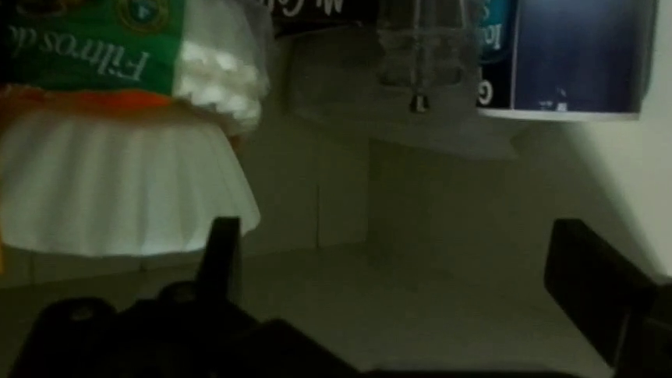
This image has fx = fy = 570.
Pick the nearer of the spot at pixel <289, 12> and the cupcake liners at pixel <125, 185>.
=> cupcake liners at pixel <125, 185>
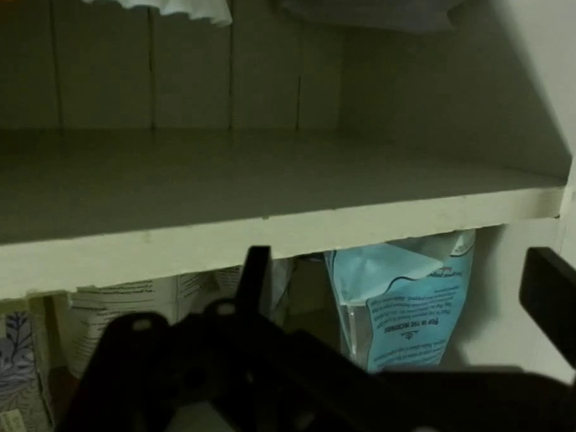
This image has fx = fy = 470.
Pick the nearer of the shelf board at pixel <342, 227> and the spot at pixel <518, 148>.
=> shelf board at pixel <342, 227>
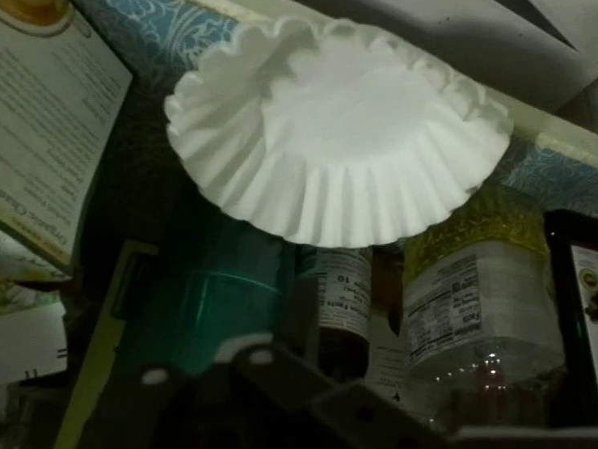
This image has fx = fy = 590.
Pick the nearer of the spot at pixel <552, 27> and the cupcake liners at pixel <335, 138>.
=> cupcake liners at pixel <335, 138>
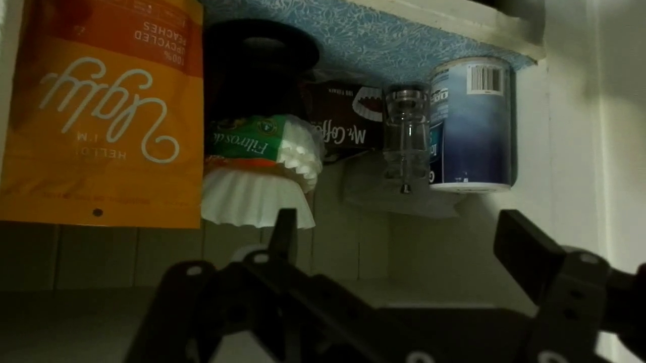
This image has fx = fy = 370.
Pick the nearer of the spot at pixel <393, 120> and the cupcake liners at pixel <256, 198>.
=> cupcake liners at pixel <256, 198>
